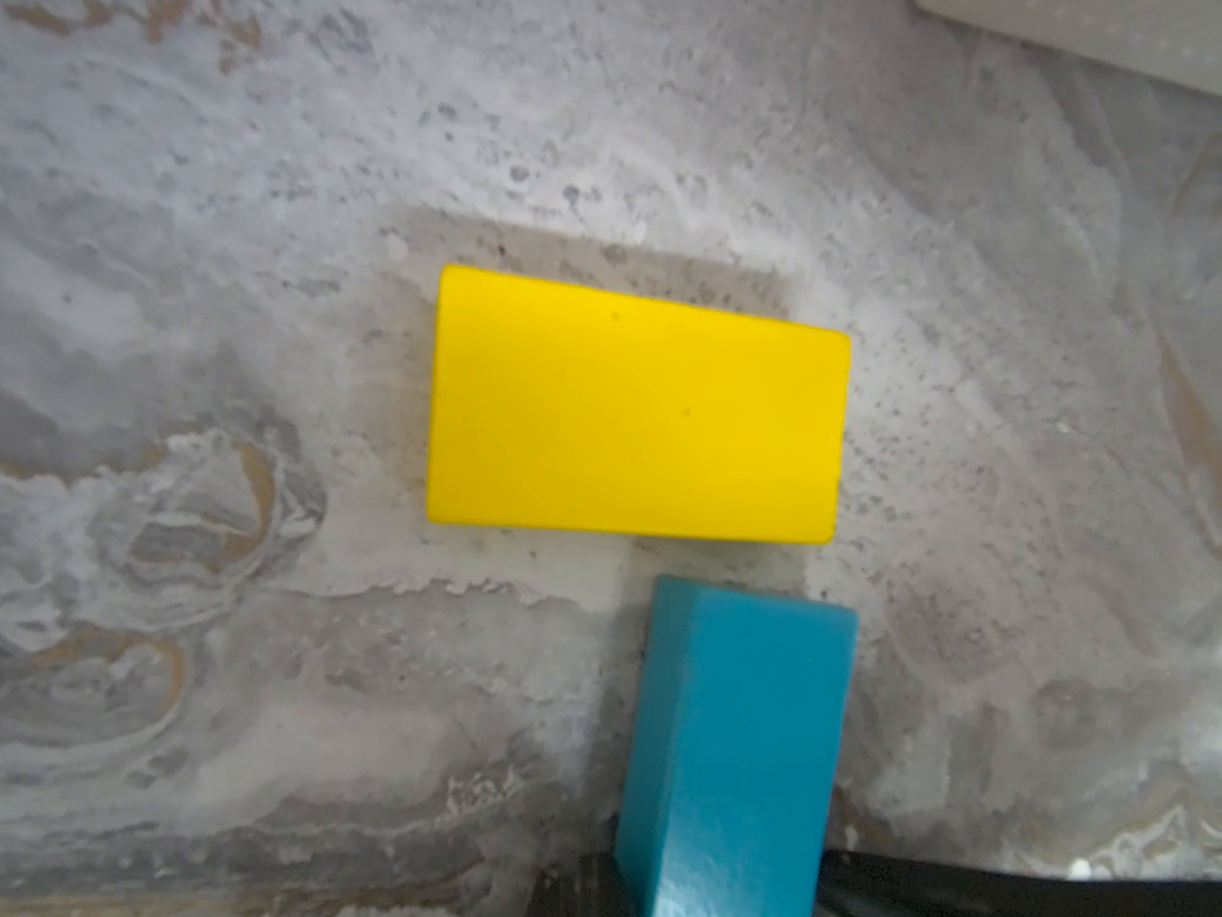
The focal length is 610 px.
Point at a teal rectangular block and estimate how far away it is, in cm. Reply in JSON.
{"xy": [734, 694], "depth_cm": 8.5}
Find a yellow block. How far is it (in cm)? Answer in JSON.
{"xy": [625, 415], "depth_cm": 8.0}
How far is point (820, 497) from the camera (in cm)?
8.8
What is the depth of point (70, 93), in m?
0.074
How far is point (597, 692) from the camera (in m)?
0.099
